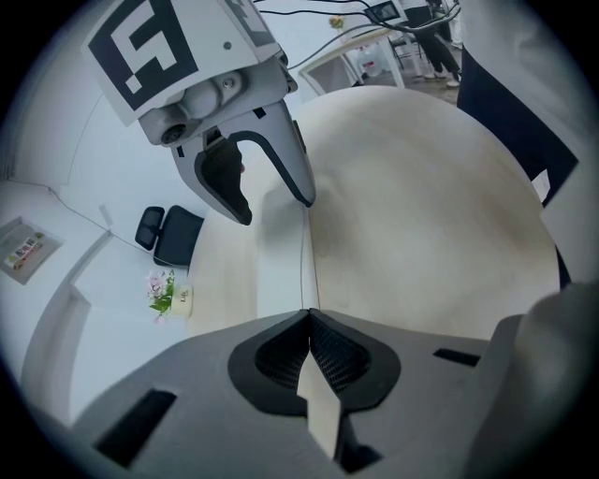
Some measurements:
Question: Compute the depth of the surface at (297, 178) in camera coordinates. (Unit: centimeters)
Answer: It's 11.3 centimetres away.

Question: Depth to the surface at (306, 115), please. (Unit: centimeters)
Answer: It's 27.1 centimetres away.

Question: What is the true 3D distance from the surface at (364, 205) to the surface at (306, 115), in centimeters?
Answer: Straight line: 31.0 centimetres.

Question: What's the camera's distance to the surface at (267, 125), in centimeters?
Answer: Maybe 8.2 centimetres.

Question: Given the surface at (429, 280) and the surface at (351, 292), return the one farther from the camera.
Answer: That's the surface at (351, 292).

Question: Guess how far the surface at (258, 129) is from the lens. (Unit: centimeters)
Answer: Its depth is about 8.3 centimetres.

